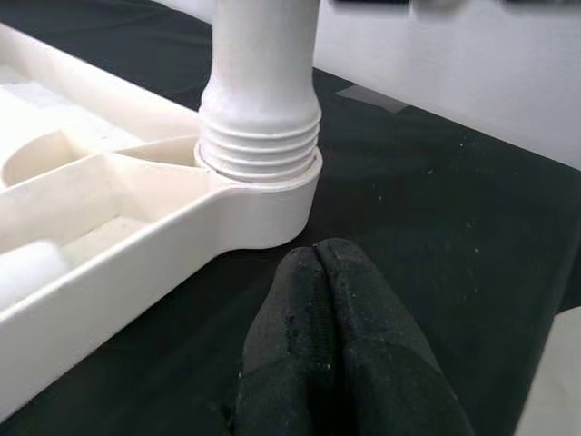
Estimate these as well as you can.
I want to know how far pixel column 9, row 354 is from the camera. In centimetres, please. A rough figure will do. 11cm
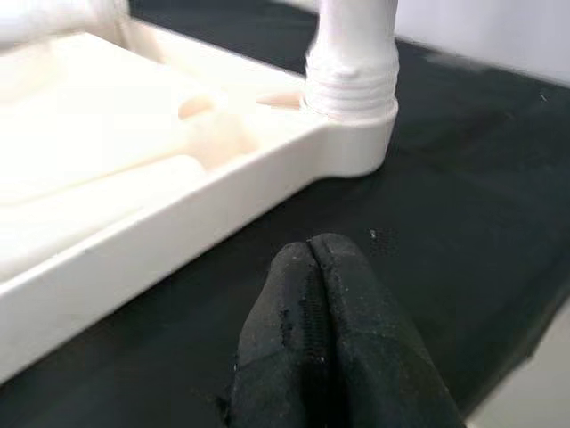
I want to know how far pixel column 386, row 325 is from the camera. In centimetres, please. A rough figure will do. 6cm
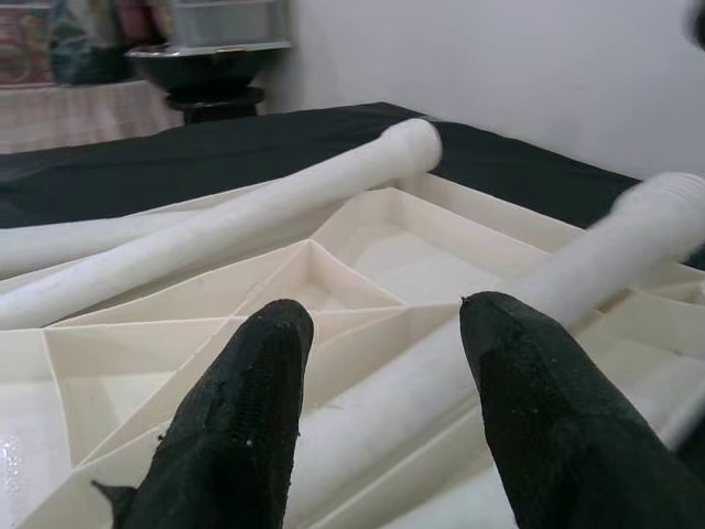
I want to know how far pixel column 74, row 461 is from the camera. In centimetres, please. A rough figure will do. 17cm
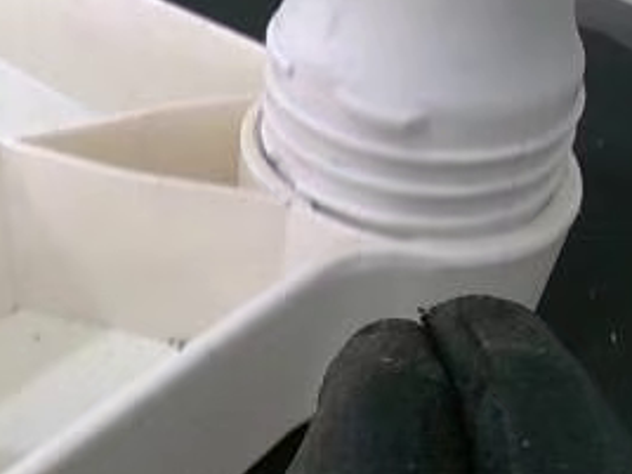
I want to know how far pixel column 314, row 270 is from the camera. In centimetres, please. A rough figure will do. 15cm
